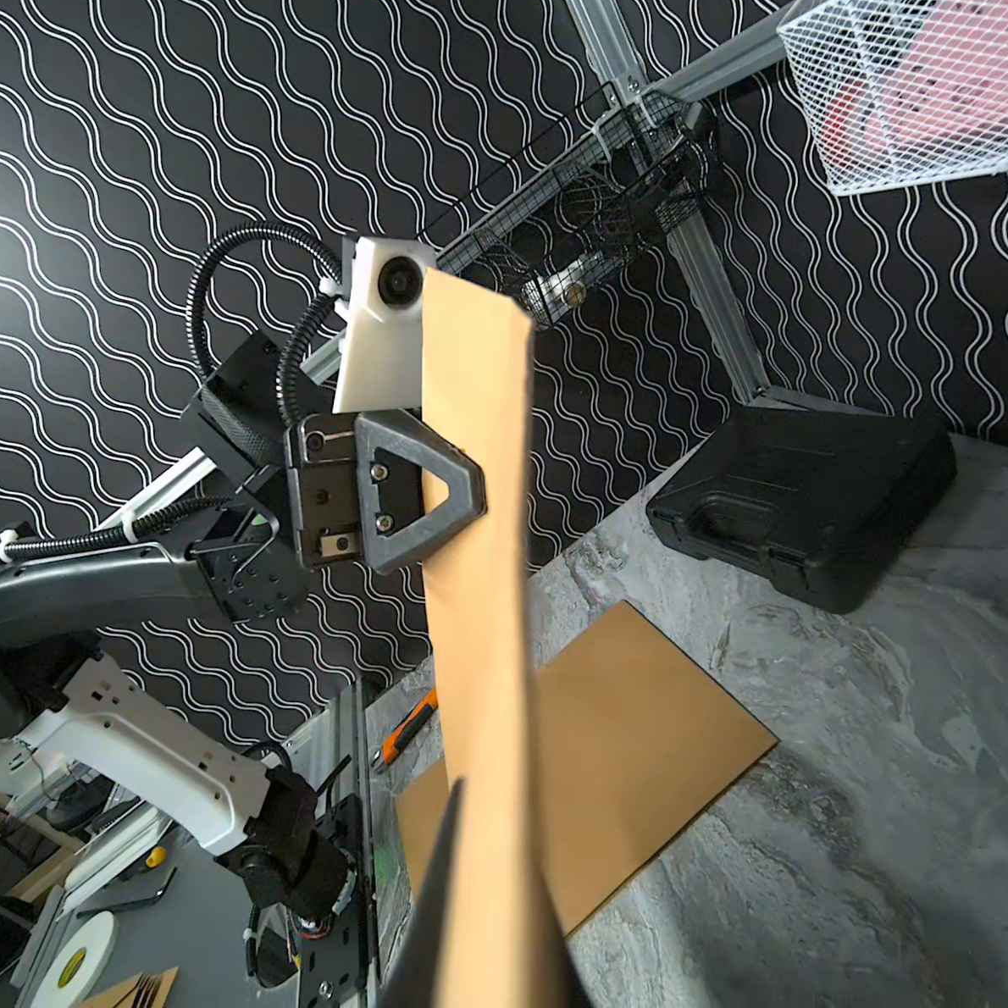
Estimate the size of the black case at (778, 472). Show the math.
Real span ≈ 22.7 cm
Opposite edges: (704, 443), (914, 527)
Span in pixels = √((914 - 704)² + (527 - 443)²) = 226 px
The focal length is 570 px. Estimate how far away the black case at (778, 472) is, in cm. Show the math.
Depth = focal length · real span / span in pixels = 570 · 22.7 / 226 = 57.3 cm
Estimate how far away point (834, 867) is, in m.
0.376
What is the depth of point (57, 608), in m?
0.387
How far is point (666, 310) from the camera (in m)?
0.829
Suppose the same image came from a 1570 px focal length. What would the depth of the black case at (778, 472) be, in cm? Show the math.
Depth = focal length · real span / span in pixels = 1570 · 22.7 / 226 = 157.7 cm
